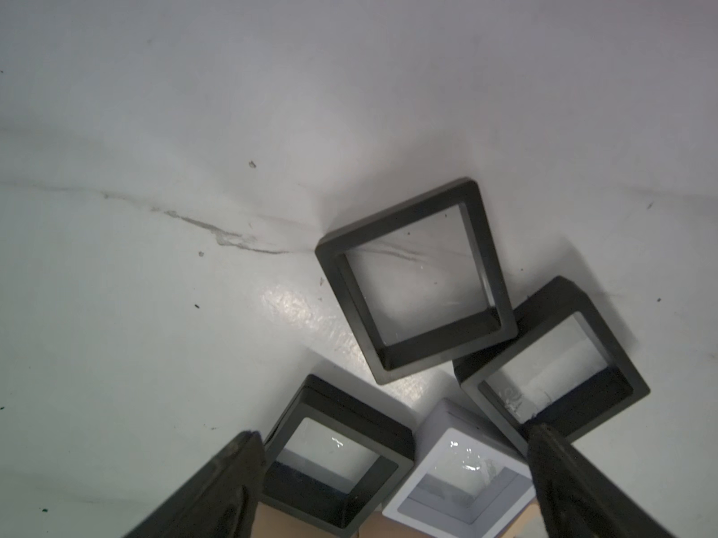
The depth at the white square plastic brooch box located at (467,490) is 19.5 cm.
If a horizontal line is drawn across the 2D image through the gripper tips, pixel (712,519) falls below it.
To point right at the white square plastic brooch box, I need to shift 5.2 cm right and 11.9 cm down.
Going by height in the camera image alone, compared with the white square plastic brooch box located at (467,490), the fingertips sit higher.
